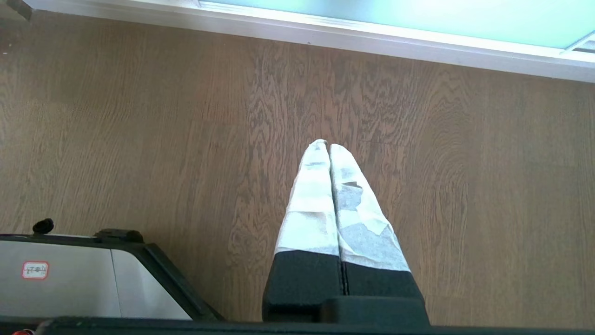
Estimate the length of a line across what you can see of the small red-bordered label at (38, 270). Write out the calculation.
Physical size ≈ 3.3 cm
Endpoints: (22, 269), (48, 271)
Size in pixels = √((48 − 22)² + (271 − 269)²) = 26 px
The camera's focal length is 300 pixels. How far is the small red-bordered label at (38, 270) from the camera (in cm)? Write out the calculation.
Distance = focal length × physical size ÷ size in pixels = 300 × 3.3 ÷ 26 = 38.1 cm
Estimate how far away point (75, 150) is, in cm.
66.9
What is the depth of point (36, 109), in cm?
67.8
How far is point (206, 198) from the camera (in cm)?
66.9
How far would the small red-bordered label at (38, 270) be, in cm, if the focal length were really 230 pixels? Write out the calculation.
Distance = focal length × physical size ÷ size in pixels = 230 × 3.3 ÷ 26 = 29.2 cm
